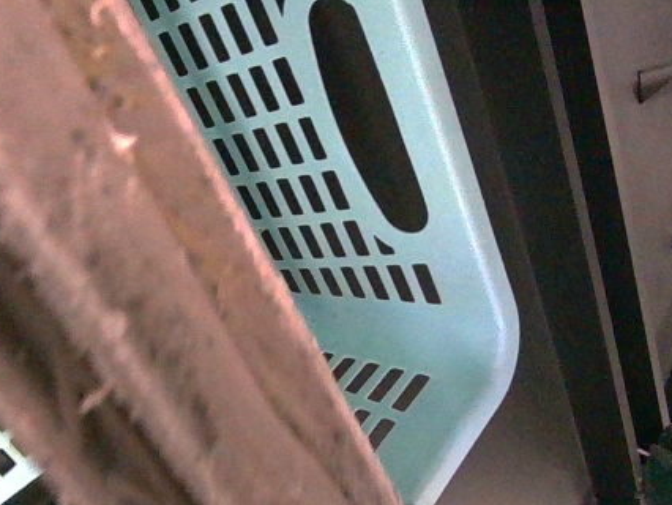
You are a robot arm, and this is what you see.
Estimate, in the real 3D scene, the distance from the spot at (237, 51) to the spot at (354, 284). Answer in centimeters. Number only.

13.1

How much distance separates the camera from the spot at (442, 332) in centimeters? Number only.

32.2

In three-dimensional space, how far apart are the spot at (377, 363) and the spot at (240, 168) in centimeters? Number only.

12.7

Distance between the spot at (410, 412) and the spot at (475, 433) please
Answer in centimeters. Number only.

3.3

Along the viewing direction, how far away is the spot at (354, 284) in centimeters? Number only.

34.2

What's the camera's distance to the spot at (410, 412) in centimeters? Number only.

30.6

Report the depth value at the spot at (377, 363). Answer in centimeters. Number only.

33.7

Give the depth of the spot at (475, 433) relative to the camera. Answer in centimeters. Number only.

29.3

